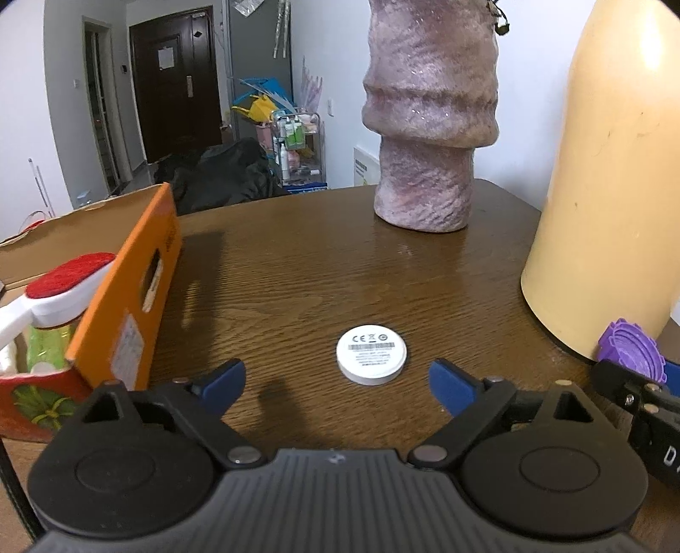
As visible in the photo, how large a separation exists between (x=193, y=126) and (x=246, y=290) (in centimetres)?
444.0

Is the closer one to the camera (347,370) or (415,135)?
(347,370)

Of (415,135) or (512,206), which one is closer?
(415,135)

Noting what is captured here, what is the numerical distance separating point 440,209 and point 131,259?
26.4 centimetres

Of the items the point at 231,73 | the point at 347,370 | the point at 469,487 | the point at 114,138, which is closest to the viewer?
the point at 469,487

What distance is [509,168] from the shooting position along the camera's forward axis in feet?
1.57

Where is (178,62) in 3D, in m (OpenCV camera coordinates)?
(-2.103, -2.896, 3.021)

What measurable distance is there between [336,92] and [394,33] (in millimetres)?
1318

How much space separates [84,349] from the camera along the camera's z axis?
0.10 meters

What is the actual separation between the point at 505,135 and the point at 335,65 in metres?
1.11

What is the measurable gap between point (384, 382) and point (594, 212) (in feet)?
0.53

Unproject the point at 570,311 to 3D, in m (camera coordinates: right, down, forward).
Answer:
(0.155, 0.019, 0.171)

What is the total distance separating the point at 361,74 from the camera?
1.01 metres

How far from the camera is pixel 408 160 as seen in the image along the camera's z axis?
27.6cm

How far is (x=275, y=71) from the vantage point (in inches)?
86.70

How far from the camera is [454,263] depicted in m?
0.27

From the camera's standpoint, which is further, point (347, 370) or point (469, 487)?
point (347, 370)

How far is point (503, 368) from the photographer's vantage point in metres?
0.17

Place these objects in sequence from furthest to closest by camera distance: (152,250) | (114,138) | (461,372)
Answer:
1. (114,138)
2. (152,250)
3. (461,372)

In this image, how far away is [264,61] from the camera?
2.12m

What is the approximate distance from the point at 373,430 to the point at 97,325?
0.14 meters

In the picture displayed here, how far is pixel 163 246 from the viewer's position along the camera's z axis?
0.758 ft

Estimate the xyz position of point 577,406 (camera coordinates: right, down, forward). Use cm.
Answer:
(7.1, 3.6, 6.9)
